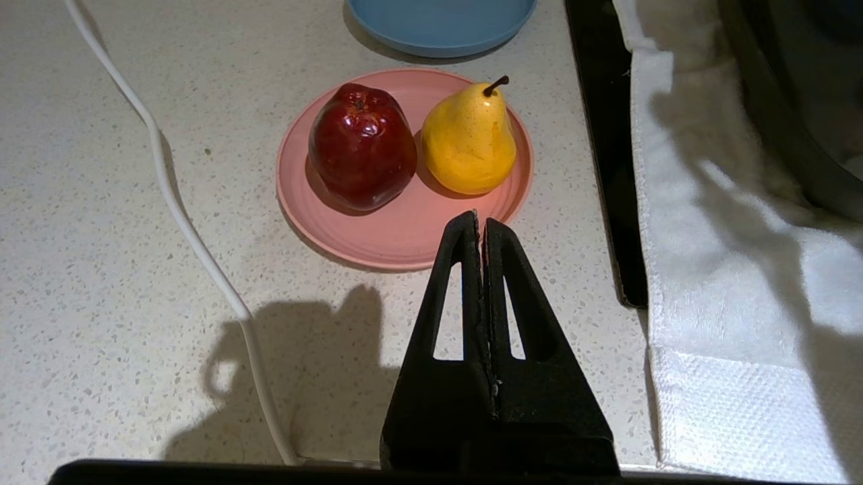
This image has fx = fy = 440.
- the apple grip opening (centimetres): 7.2
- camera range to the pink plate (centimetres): 31.6
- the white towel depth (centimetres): 29.8
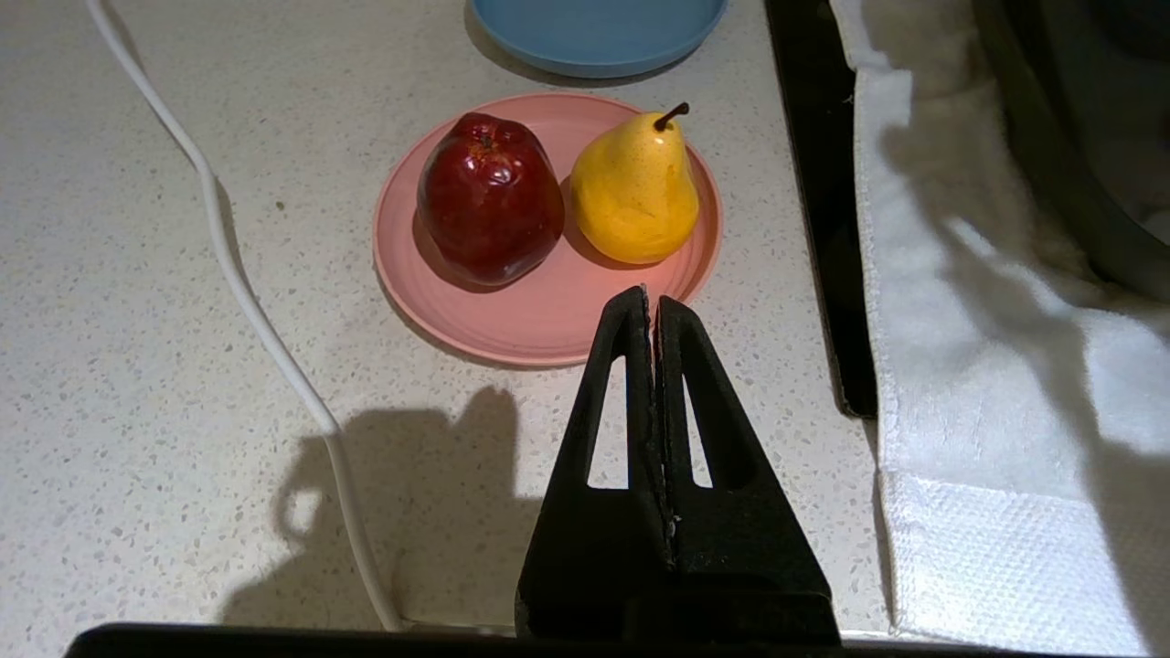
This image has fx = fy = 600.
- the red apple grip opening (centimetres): 6.7
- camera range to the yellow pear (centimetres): 28.4
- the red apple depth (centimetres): 26.7
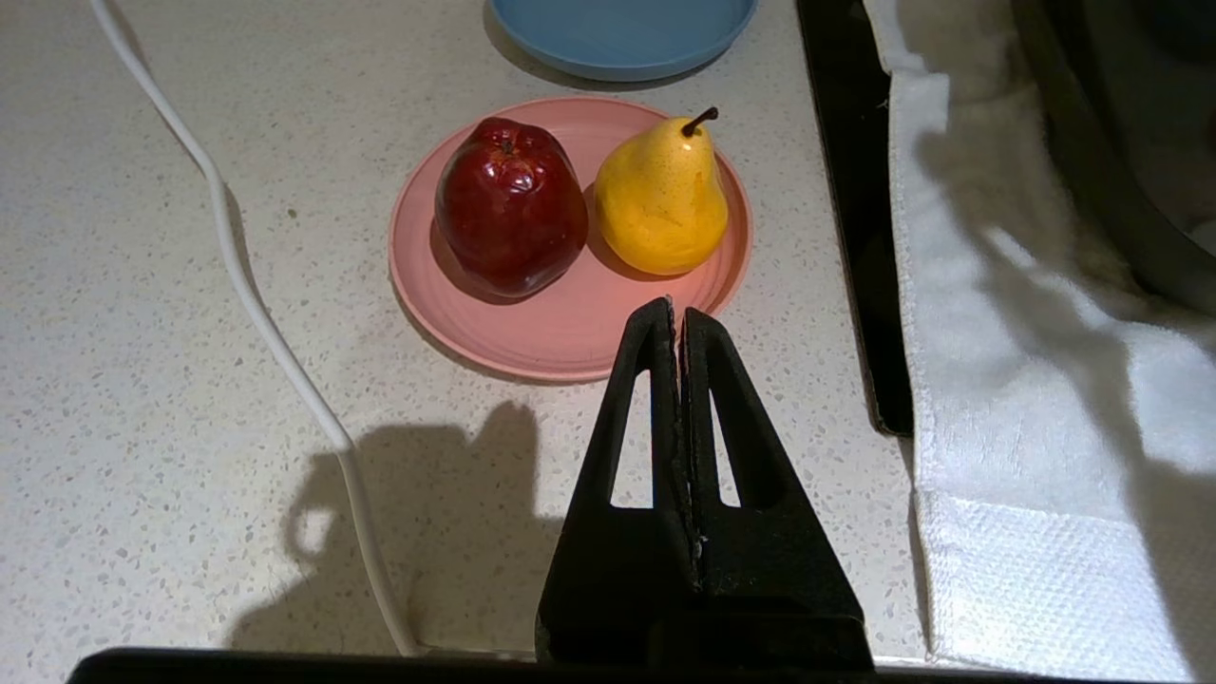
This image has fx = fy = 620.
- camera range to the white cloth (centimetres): 29.4
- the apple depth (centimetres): 26.7
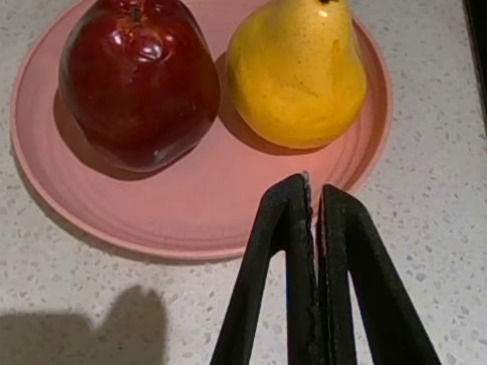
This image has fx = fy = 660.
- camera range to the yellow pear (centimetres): 28.6
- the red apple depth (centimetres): 27.2
